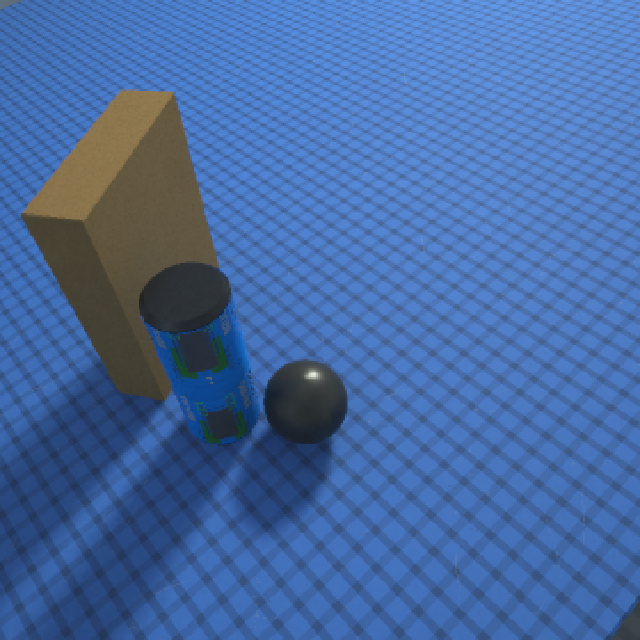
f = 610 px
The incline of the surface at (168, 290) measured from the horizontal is 0°.
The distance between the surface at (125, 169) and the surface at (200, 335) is 11 cm.
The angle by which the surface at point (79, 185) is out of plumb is 90°.
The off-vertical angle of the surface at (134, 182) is 0°.
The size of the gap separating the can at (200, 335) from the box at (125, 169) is 2 cm.
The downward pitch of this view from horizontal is 50°.
